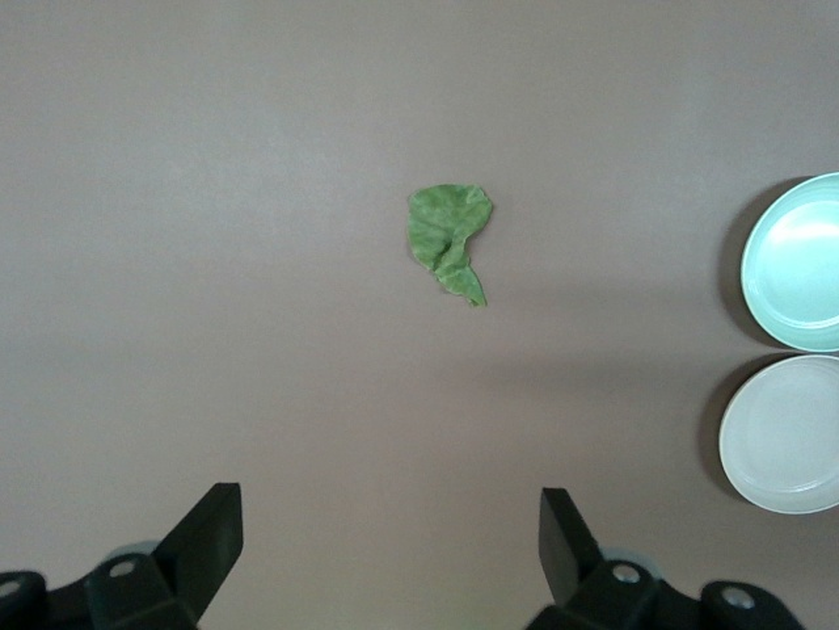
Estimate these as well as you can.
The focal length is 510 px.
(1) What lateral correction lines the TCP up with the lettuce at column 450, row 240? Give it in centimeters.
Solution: The left/right gap between the gripper fingers and the lettuce at column 450, row 240 measures 4.0 centimeters right.
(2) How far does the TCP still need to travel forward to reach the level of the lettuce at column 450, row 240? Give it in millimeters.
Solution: The lettuce at column 450, row 240 lies ahead of the gripper tips, along the gripper axis, by 426 millimeters.
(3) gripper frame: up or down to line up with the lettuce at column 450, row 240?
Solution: To aim directly at the lettuce at column 450, row 240, the end effector must shift, in its own frame, up.
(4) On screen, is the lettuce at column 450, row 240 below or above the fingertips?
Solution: The lettuce at column 450, row 240 appears above the fingertips in the shot.
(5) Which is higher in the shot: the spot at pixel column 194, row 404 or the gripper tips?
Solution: The spot at pixel column 194, row 404 is higher in the shot.
